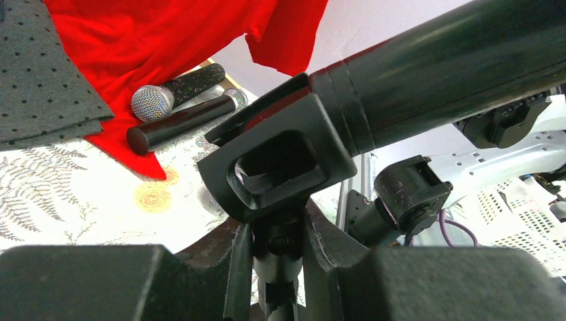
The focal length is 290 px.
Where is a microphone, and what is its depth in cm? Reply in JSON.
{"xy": [158, 132], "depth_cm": 34.8}
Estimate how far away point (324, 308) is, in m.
0.07
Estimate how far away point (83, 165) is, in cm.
30.7
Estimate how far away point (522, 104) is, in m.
0.24
